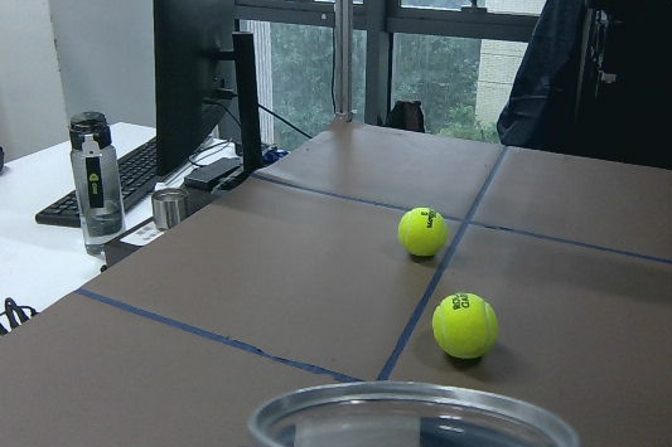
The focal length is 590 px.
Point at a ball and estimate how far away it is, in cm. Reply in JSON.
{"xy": [465, 320], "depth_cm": 59.7}
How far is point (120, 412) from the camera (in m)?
0.536
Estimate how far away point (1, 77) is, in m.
2.240
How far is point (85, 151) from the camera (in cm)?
92.7
